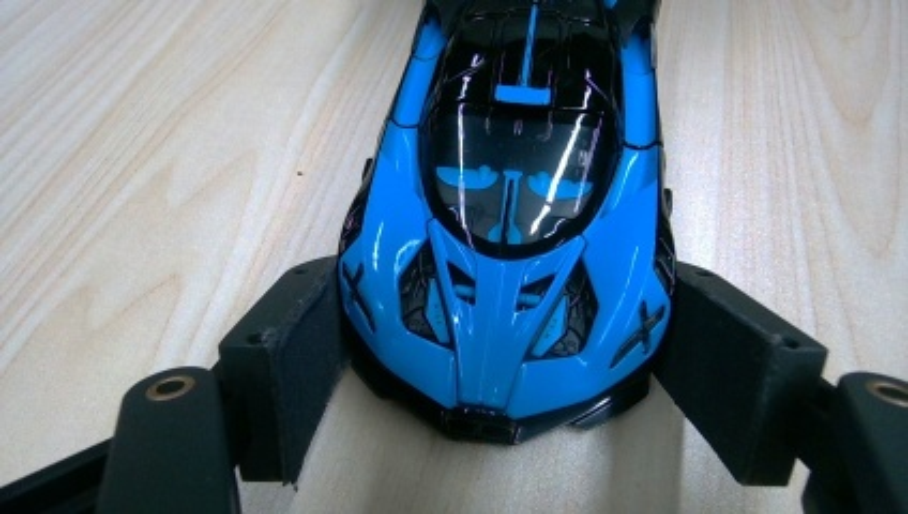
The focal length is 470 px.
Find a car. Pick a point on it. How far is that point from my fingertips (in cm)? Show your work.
Where the fingertips would meet: at (493, 288), depth: about 11.4 cm
Car: at (506, 251), depth: about 9.3 cm
Forward = object depth - fingertip depth = 9.3 - 11.4 = -2.1 cm
Right of the fingertips: about 0.1 cm
Down from the fingertips: about -0.9 cm
Total distance = sqrt(forward^2 + right^2 + down^2) = sqrt((-2.1)^2 + 0.1^2 + (-0.9)^2) = 2.3 cm
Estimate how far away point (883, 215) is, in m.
0.12
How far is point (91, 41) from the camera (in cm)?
16.4
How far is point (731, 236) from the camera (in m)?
0.12
